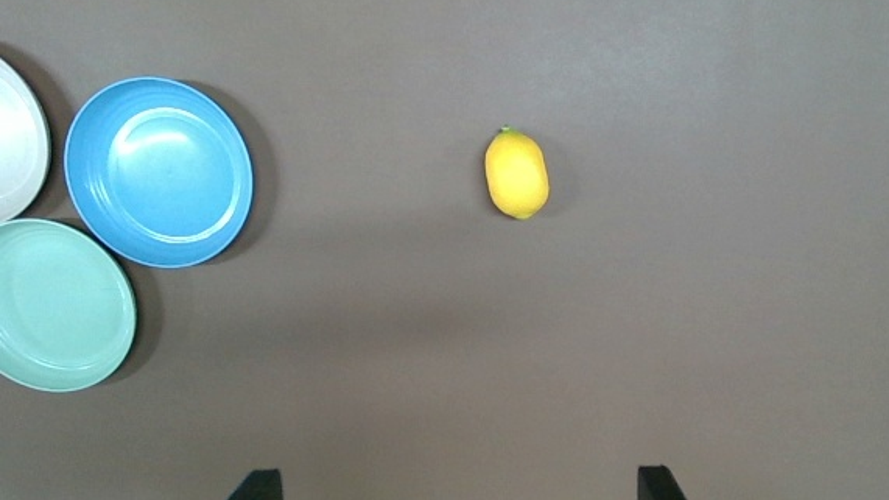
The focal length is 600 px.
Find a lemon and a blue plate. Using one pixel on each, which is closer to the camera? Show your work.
Lemon: pixel (514, 156), depth: about 57.4 cm
Blue plate: pixel (158, 159), depth: about 63.5 cm
Comparison: 57.4 < 63.5
Closer to the camera: lemon
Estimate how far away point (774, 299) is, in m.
0.654
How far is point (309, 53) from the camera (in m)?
0.616
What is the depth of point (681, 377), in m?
0.677
